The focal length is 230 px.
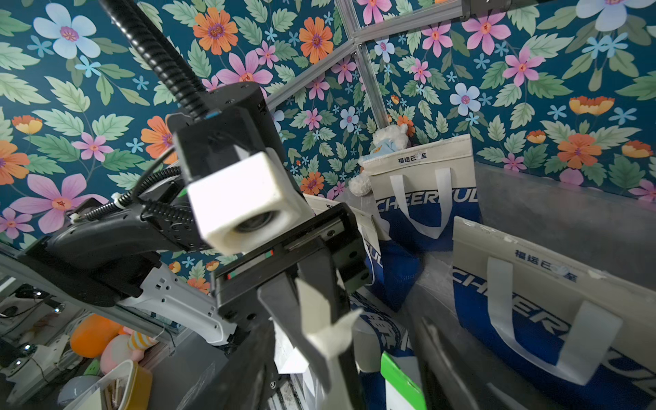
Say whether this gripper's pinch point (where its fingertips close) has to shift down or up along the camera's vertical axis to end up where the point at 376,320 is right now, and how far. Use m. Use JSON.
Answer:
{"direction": "down", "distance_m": 0.129}

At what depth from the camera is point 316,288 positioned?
132 mm

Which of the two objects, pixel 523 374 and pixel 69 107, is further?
pixel 69 107

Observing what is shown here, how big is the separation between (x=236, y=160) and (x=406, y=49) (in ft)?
2.416

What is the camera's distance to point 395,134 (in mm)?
809

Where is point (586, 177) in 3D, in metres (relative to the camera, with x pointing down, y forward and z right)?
(-0.045, 0.513, 0.553)

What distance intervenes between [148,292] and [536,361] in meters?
0.576

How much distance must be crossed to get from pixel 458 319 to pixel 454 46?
1.896 feet

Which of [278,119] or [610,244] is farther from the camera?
[278,119]

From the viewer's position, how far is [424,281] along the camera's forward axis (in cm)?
52.7

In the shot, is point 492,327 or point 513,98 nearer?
point 492,327

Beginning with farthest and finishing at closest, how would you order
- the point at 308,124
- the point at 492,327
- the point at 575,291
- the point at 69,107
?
the point at 308,124 → the point at 69,107 → the point at 492,327 → the point at 575,291

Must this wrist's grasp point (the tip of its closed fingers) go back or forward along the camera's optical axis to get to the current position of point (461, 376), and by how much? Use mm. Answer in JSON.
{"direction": "back", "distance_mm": 29}

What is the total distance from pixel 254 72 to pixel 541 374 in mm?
840

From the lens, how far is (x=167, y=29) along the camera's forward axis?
1.767 ft

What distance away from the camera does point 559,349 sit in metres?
0.261

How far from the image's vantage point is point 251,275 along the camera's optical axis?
0.143 meters

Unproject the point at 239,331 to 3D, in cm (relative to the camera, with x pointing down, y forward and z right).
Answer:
(27.5, 51.1, -22.0)

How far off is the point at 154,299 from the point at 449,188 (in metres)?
0.551

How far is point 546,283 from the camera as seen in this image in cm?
23.8

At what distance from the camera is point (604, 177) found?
485 millimetres

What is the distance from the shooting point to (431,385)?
76mm

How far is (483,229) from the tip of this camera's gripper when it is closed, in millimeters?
238

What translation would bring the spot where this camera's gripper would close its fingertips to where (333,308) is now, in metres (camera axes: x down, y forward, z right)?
(0.005, 0.030, -0.003)

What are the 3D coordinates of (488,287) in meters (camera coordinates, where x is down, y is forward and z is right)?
(0.104, 0.289, 0.189)

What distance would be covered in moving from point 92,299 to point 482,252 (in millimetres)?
531

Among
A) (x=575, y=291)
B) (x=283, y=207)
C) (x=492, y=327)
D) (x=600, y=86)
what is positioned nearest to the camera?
(x=283, y=207)
